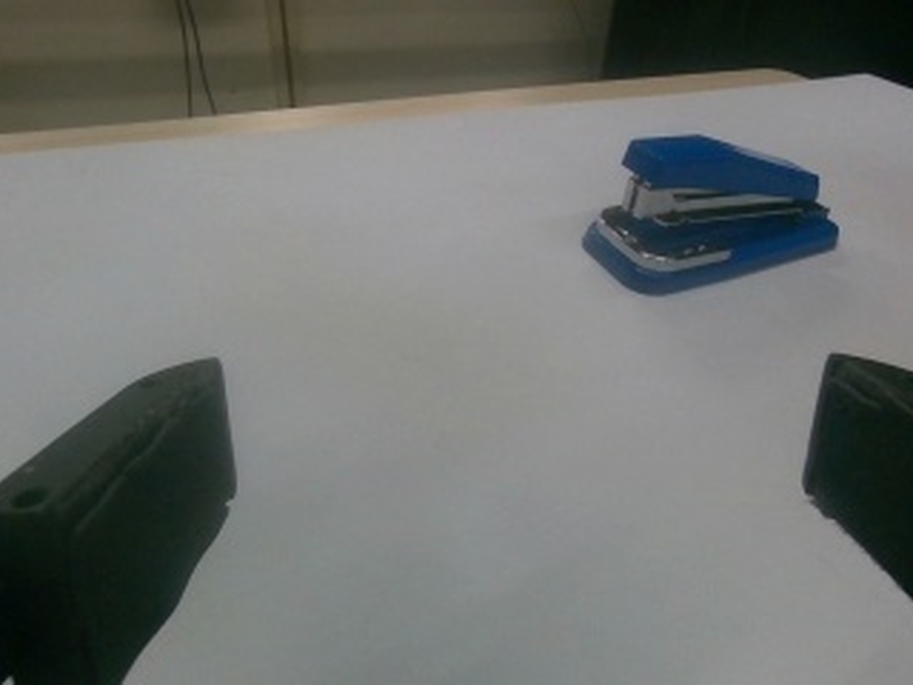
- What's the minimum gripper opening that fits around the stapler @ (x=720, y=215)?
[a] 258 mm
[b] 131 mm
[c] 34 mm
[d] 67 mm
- [d]
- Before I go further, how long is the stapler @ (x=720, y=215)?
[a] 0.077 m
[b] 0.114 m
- [b]
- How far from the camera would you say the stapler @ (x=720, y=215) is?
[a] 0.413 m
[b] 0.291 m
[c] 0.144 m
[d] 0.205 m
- [b]
